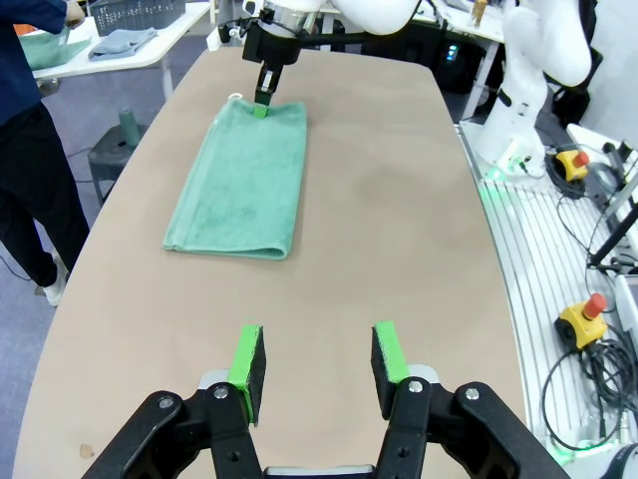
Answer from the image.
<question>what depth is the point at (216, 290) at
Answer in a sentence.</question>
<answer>From the lens, the point at (216, 290) is about 16.7 inches away.</answer>
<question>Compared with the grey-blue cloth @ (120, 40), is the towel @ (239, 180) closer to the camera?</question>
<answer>Yes.</answer>
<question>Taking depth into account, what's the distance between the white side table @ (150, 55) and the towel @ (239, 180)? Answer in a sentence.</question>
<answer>The vector from the white side table @ (150, 55) to the towel @ (239, 180) has a length of 24.6 inches.</answer>
